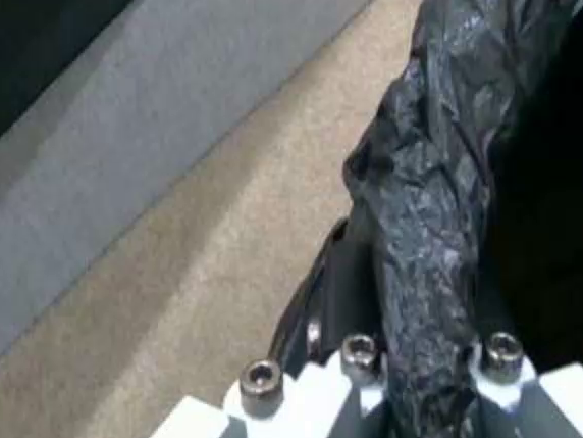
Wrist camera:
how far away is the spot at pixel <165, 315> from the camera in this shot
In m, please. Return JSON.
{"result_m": 0.493}
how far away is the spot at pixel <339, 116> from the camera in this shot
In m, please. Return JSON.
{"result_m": 0.584}
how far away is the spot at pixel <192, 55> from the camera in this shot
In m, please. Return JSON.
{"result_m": 0.487}
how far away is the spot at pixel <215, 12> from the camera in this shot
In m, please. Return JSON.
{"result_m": 0.483}
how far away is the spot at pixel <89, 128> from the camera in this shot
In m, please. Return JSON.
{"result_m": 0.438}
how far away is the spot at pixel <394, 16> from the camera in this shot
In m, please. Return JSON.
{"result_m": 0.658}
